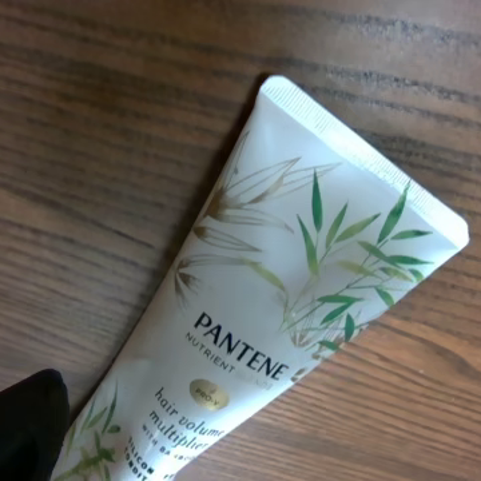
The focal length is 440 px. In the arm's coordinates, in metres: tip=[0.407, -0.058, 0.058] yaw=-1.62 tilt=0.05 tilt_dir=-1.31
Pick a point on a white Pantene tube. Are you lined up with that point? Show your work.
White Pantene tube: pixel (319, 235)
Spot straight below the gripper: (276, 310)
Offset right in the picture ≈ 0.013 m
Offset up in the picture ≈ 0.019 m
Picture right, in the arm's axes = (cos(yaw), sin(yaw)) = (cos(-1.62), sin(-1.62)) = (-0.049, -0.999)
Picture up, in the arm's axes = (-sin(yaw), cos(yaw)) = (0.999, -0.049)
Move = offset right × picture right + offset up × picture up = 0.013 × (-0.049, -0.999) + 0.019 × (0.999, -0.049) = (0.018, -0.014) m
Target = tip + move = (0.407, -0.058) + (0.018, -0.014) = (0.425, -0.072) m
Length of the move = √(0.018² + (-0.014)²) = 0.023 m
Lined up (within 0.02 m)? 0.023 ≥ 0.02, so no
